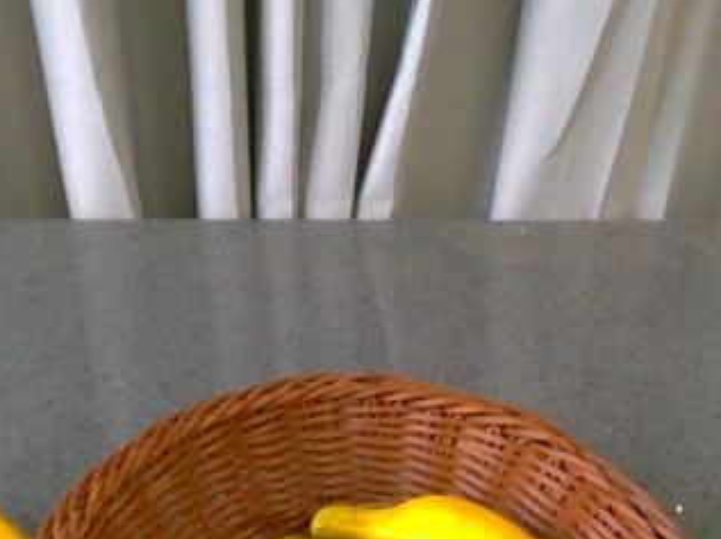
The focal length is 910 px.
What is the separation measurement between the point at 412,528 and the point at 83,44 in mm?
412

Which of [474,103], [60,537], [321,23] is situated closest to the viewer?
[60,537]

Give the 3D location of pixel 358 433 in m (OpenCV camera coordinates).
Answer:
(-0.001, 0.072, 0.394)

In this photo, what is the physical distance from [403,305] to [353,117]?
0.14 m

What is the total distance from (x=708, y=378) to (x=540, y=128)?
0.21 m

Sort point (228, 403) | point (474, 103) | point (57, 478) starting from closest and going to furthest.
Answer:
point (228, 403)
point (57, 478)
point (474, 103)

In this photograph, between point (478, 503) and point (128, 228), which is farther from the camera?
point (128, 228)

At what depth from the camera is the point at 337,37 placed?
0.60 meters

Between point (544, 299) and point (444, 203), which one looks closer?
point (544, 299)

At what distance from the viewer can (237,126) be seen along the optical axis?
647 millimetres

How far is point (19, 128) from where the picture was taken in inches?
26.67

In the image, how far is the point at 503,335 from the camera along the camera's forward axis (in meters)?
0.56

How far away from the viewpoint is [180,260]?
2.058ft

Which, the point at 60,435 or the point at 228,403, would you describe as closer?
the point at 228,403

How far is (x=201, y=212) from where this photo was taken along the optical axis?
2.262 ft

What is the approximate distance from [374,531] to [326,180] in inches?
13.75

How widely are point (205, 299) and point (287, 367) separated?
9.4 centimetres

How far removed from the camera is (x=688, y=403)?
0.50 metres

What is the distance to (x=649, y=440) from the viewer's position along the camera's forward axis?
475 mm

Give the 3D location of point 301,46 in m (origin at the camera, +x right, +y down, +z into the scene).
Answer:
(-0.040, -0.148, 0.610)

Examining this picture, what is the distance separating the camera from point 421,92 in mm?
635

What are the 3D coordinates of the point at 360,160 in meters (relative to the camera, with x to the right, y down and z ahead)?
(-0.001, -0.079, 0.666)

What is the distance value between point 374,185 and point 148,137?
0.564 ft
